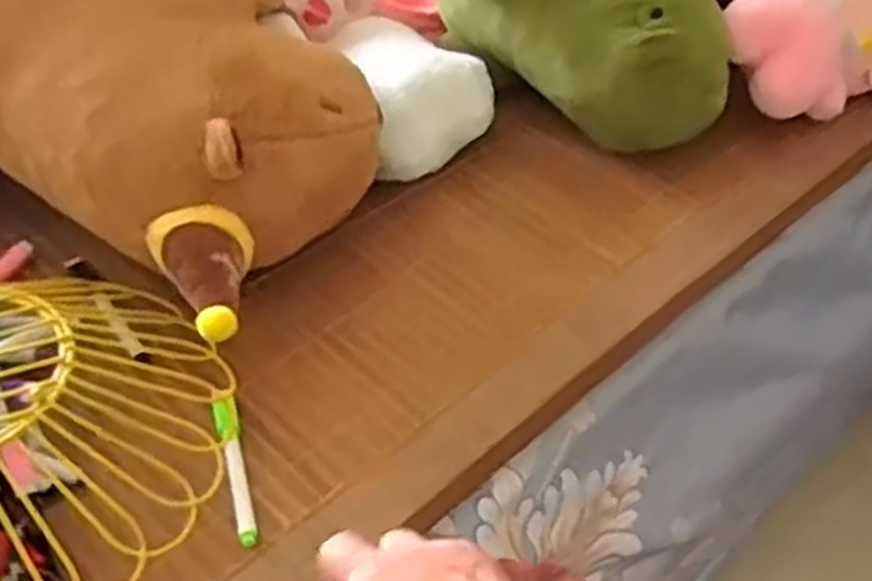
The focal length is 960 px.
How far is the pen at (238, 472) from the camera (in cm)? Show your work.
Opposite edges: (221, 396), (249, 549)
True size across the view ≈ 9.2 cm
Size in the image = √((249 − 221)² + (549 − 396)²) = 156 px
Distance from the camera = focal length × true size ÷ size in the image = 960 × 9.2 ÷ 156 = 56.6 cm
